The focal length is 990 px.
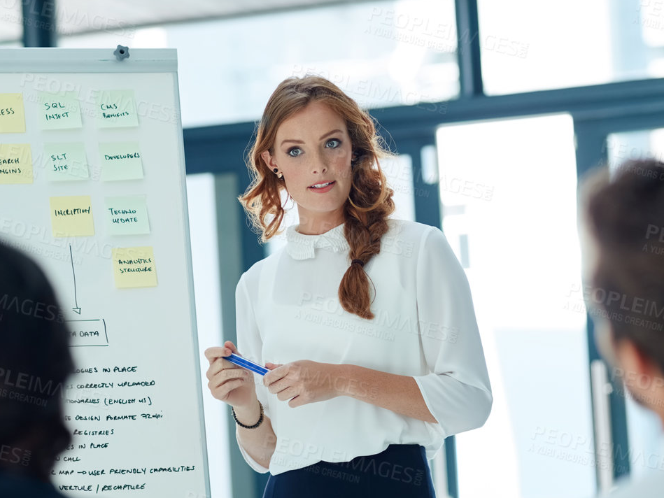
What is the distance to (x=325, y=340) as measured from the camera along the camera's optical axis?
2.02 meters

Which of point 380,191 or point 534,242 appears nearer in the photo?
point 380,191

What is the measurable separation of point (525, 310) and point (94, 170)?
5.42 ft

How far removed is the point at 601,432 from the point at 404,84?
136 cm

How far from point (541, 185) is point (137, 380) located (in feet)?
5.49

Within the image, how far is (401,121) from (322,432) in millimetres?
1710

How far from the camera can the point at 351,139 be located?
2125 mm

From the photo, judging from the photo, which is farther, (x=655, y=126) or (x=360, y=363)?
(x=655, y=126)

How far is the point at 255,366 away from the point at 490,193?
5.42ft

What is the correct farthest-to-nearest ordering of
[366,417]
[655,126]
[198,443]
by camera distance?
1. [655,126]
2. [198,443]
3. [366,417]

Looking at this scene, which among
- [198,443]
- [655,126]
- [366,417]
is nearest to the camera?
[366,417]

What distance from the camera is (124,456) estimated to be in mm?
2282

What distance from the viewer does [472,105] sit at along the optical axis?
3367 mm

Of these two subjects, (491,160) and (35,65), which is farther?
(491,160)

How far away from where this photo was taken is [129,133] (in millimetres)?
2387

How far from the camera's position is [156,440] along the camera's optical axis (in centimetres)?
229

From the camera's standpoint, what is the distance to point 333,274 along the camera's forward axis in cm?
206

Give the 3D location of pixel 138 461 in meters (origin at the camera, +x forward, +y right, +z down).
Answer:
(2.28, -0.45, 0.49)

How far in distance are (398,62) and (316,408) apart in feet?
5.85

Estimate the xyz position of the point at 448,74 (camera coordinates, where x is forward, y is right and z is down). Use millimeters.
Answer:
(3427, 402, -605)

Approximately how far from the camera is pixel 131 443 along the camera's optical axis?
2286 millimetres

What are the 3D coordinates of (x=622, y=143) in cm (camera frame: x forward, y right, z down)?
(334, 98, -36)

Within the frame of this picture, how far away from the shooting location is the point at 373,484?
1.92m
